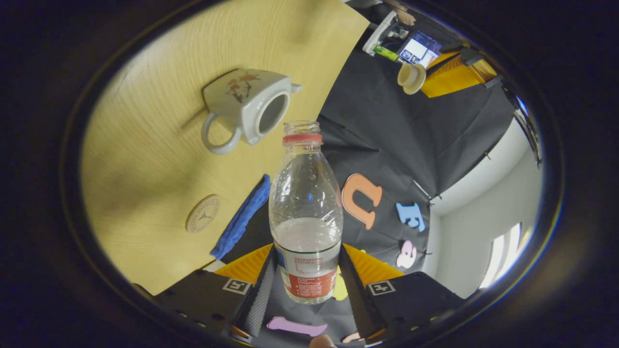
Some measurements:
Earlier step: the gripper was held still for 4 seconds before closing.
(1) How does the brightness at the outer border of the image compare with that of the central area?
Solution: The outer border is very dark, whereas the central area is well lit.
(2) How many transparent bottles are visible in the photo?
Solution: There is one transparent bottle visible.
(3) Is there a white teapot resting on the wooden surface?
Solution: Yes, a white teapot is resting on the wooden surface.
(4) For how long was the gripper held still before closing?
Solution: The gripper was held still for 4 seconds before closing.
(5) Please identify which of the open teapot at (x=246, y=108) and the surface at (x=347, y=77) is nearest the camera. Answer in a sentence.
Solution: Out of the open teapot at (x=246, y=108) and the surface at (x=347, y=77), closest to the camera is the open teapot at (x=246, y=108).
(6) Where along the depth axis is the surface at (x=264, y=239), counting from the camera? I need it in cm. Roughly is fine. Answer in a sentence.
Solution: The surface at (x=264, y=239) sits 56 cm from the camera.
